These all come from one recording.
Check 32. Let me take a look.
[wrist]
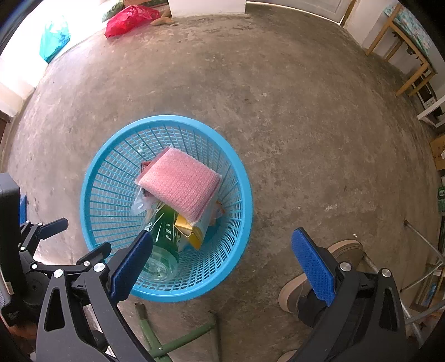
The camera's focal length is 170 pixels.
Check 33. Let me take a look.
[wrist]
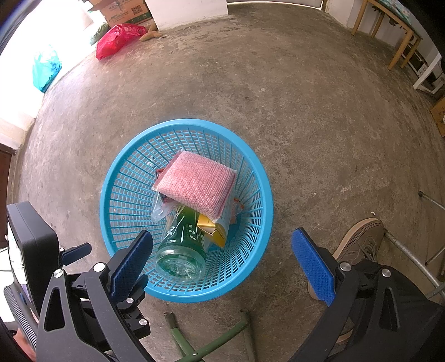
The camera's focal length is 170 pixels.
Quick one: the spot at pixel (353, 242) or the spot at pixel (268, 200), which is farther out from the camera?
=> The spot at pixel (353, 242).
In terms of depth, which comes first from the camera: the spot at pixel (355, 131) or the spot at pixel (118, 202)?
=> The spot at pixel (118, 202).
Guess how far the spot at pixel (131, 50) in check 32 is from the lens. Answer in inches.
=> 20 inches.
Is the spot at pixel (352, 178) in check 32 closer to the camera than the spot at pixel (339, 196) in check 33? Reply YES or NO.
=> NO.
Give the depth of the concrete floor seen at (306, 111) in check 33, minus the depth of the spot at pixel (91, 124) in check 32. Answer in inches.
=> -5 inches.
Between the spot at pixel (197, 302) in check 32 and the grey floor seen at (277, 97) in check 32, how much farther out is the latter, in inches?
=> 4 inches.
